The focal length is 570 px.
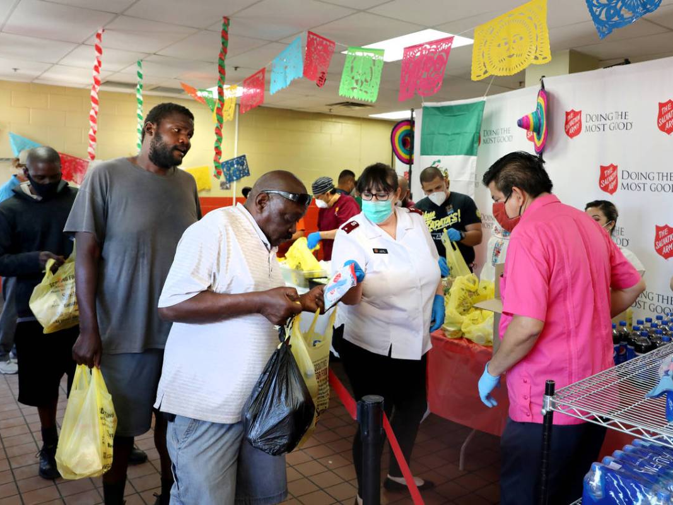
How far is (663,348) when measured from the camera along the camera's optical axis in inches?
73.2

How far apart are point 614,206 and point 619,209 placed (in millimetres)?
795

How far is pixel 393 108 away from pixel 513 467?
908 cm

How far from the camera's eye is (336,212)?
5.26 m

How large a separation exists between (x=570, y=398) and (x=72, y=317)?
213cm

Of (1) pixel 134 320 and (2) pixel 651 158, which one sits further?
(2) pixel 651 158

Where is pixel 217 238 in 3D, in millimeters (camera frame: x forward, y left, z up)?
(1639, 341, 41)

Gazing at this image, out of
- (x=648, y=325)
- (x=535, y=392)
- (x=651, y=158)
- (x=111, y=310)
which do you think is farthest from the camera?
(x=651, y=158)

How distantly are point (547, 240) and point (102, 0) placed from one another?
4301mm

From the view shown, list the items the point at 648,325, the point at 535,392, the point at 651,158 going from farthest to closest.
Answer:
1. the point at 651,158
2. the point at 648,325
3. the point at 535,392

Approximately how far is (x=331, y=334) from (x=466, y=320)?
1.20 meters

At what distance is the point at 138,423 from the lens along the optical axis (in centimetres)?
234

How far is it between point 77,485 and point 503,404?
228cm

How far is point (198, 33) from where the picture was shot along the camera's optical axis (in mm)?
5592

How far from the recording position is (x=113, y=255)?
225 cm

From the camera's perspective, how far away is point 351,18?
16.5ft

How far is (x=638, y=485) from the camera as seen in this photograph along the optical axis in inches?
48.8

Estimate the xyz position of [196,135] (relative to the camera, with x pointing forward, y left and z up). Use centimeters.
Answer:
(988, 243, 203)

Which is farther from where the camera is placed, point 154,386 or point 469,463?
point 469,463

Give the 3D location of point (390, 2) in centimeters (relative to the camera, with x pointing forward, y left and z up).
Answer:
(453, -43, 199)

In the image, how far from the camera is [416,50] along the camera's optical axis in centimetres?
470

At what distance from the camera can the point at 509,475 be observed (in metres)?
1.98
